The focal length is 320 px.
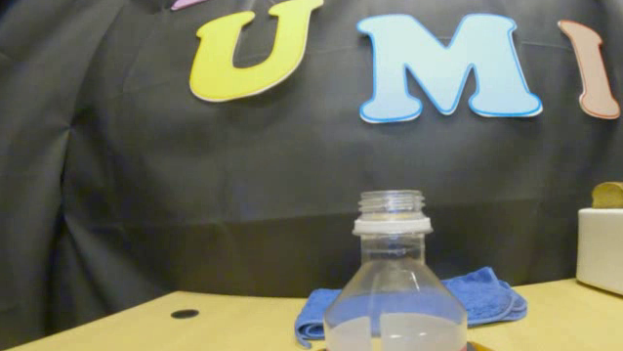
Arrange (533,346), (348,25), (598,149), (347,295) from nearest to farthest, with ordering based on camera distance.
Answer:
(347,295), (533,346), (598,149), (348,25)

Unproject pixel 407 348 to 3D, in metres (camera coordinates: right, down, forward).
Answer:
(0.031, 0.068, 0.089)

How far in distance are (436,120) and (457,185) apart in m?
0.15

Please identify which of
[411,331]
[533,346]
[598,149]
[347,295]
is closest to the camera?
[411,331]

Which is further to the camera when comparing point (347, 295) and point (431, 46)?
point (431, 46)

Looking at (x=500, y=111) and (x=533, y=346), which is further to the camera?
(x=500, y=111)

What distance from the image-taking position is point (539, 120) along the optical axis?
0.51 meters

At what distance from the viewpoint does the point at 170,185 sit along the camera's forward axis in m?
0.71

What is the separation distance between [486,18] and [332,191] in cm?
59.9

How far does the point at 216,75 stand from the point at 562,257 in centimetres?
92.6

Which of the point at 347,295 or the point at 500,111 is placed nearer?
the point at 347,295

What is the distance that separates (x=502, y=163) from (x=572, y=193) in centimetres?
18.2

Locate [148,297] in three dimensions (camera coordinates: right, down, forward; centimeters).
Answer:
(-46.4, 34.0, 70.5)

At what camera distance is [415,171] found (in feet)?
1.85

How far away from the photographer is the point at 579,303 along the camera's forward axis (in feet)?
1.05

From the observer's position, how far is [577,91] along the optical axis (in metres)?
0.50

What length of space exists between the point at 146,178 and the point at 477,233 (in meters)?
0.78

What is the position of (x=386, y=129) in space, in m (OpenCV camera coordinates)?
(0.142, -0.104, 0.594)

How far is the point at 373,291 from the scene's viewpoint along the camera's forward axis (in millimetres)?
107

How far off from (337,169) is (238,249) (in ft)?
0.94

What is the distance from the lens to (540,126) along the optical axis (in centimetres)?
51.0

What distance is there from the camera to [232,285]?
2.139 feet

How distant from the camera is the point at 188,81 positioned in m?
0.75
